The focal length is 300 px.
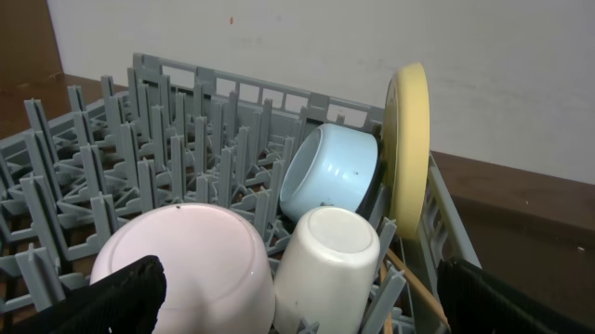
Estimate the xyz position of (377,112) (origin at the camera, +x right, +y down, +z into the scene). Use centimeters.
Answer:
(12.1, -8.5, 46.7)

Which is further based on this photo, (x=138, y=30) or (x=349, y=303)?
(x=138, y=30)

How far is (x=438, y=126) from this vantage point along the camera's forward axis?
591 millimetres

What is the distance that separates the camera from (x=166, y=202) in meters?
0.334

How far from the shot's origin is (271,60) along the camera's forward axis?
57.0 cm

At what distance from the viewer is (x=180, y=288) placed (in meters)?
0.158

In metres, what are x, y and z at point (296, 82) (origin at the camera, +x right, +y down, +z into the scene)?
(-0.007, -0.165, 0.583)

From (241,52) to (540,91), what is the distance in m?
0.551

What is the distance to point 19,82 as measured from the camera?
54.6 cm

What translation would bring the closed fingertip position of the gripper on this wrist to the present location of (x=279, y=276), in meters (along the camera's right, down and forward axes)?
(-0.013, 0.042, 0.115)

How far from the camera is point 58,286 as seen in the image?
0.589 feet

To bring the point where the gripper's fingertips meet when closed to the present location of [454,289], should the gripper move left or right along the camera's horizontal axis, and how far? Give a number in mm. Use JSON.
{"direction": "right", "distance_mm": 43}

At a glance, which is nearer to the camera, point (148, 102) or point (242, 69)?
point (148, 102)

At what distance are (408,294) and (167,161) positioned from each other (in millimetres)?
318

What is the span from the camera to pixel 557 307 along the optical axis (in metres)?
0.312

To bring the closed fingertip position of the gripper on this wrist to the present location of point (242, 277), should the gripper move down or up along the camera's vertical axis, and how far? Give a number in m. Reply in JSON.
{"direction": "down", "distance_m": 0.029}

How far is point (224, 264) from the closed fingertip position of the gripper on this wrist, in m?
0.094

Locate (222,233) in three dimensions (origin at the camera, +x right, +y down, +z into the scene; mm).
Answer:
(-50, 43, 195)

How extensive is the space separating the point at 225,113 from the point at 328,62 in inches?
8.55

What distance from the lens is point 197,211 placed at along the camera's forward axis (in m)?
0.209

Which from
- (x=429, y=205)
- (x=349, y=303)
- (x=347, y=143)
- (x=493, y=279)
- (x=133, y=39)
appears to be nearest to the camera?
(x=493, y=279)

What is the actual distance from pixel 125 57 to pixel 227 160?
1.511 feet

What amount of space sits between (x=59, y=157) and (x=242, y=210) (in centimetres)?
24.0

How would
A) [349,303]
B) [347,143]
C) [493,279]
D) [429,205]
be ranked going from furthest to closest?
[429,205], [347,143], [349,303], [493,279]

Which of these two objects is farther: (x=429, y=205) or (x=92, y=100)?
(x=92, y=100)

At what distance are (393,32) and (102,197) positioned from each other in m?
0.503

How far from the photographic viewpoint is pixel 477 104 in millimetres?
561
